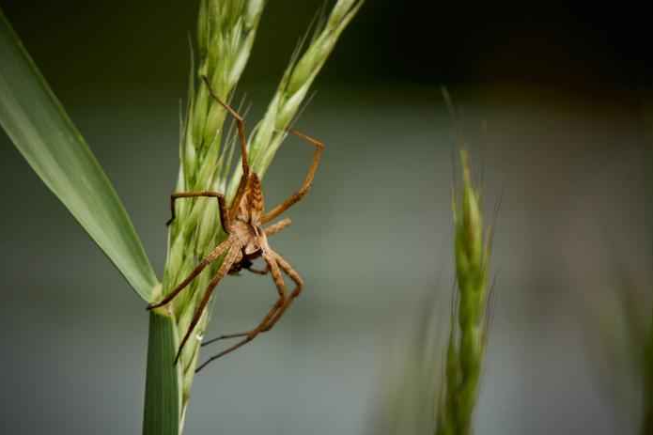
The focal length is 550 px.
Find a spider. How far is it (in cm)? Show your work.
Pixel: (245, 240)
Endpoints: (203, 367), (290, 131)
Size in pixels = √((290 - 203)² + (367 - 131)²) = 252 px
Real size ≈ 3.6 cm
Depth = focal length · real size / size in pixels = 550 · 3.6 / 252 = 7.9 cm
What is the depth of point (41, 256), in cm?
10.3
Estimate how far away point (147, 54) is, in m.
0.101
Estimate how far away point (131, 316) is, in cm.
10.4
